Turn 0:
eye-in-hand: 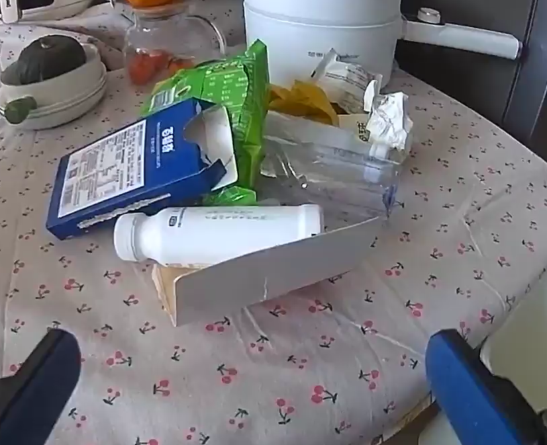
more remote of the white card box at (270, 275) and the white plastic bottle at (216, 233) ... The white plastic bottle
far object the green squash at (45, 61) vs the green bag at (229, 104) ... The green squash
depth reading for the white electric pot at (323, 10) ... 43.2 cm
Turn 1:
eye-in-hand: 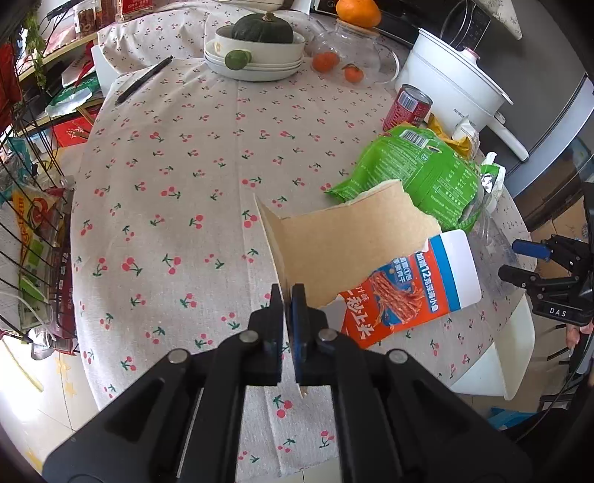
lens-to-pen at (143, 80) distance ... 24.6 cm
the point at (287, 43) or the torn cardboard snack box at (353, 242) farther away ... The point at (287, 43)
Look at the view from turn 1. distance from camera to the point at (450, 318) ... 18.2 cm
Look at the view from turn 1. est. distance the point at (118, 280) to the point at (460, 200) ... 30.4 cm
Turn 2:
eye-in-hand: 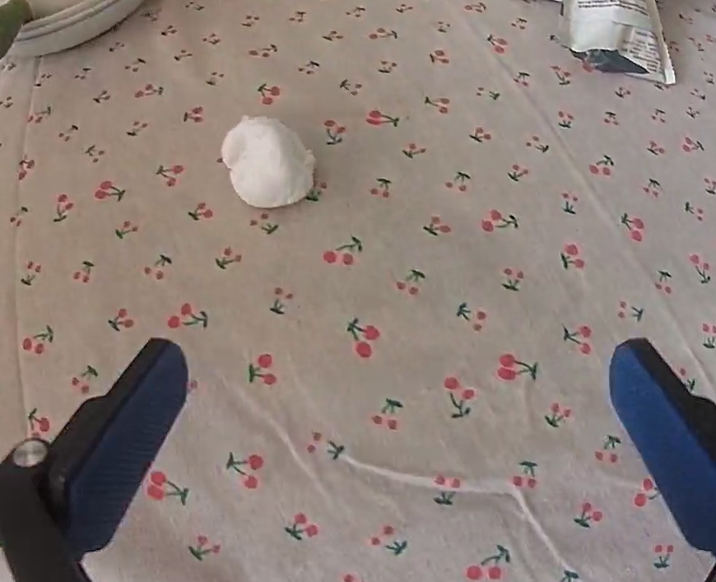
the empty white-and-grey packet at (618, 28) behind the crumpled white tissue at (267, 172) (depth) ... 3.6 cm
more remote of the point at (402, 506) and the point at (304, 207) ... The point at (304, 207)
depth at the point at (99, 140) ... 24.9 cm
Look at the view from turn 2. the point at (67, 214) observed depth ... 22.9 cm
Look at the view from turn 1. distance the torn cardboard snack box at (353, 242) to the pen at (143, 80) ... 38.3 cm
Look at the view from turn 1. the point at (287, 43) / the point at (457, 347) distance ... 46.0 cm
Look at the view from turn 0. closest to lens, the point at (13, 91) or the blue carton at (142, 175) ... The blue carton at (142, 175)
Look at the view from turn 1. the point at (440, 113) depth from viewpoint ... 30.2 cm
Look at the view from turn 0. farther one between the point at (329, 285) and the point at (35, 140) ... The point at (35, 140)
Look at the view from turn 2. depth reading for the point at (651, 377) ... 8.5 cm
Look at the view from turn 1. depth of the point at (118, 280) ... 13.2 cm
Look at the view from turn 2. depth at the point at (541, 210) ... 23.8 cm
